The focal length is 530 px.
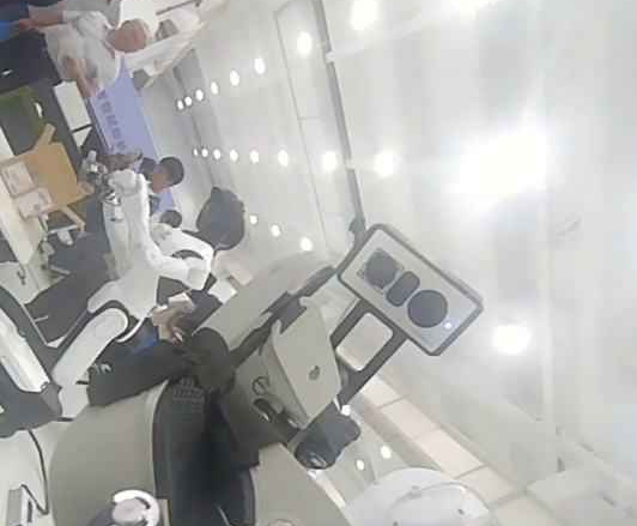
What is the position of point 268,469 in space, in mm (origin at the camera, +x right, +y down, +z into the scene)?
(-11, 45, 109)

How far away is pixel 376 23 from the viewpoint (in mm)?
5715

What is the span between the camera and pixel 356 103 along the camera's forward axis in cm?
620.7

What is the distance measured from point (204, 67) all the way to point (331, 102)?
1.813 m

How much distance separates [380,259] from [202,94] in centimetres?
743.5

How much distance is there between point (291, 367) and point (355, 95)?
6239mm

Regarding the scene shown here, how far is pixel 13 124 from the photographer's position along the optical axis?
273.6 cm

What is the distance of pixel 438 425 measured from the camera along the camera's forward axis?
5.951 m

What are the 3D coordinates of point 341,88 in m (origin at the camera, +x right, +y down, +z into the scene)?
(0.144, -1.687, 6.358)

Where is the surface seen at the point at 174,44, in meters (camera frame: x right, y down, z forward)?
(-1.835, -2.502, 7.111)

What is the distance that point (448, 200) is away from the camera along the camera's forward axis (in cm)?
534.3

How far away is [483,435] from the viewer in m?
5.522

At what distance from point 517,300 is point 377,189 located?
6.422 feet

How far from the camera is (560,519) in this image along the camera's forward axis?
4.768 metres

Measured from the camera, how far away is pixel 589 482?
454.7 centimetres

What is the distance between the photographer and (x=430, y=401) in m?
6.097
